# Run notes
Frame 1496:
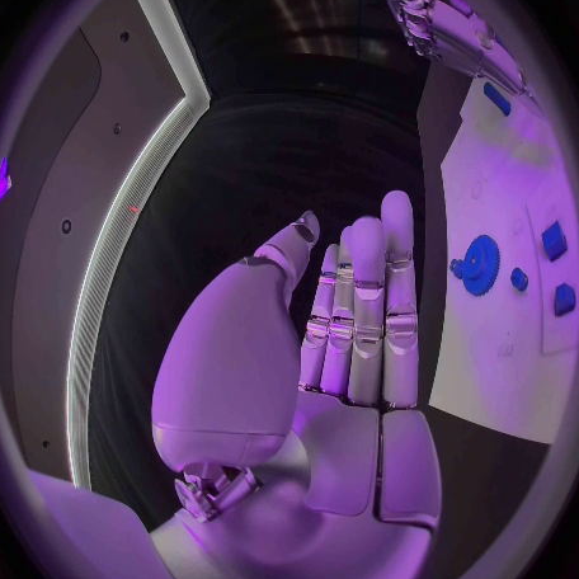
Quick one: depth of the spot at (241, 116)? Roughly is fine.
approximately 912 millimeters
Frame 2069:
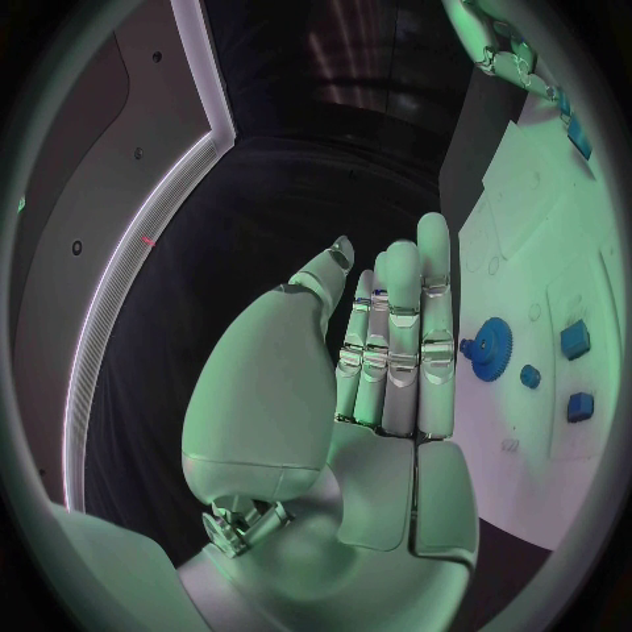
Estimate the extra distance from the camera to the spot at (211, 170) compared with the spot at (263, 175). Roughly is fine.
approximately 160 millimeters
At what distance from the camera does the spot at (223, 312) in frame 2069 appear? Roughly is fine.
approximately 653 millimeters
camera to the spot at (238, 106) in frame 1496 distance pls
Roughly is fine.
approximately 968 millimeters
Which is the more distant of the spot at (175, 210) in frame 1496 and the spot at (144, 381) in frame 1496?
the spot at (175, 210) in frame 1496
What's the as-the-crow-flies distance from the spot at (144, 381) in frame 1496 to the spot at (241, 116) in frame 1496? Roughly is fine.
approximately 1384 millimeters
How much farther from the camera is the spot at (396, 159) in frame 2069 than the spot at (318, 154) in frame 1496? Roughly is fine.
153 millimeters
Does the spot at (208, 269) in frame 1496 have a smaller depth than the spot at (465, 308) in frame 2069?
no
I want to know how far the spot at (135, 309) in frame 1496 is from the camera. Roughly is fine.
approximately 710 millimeters
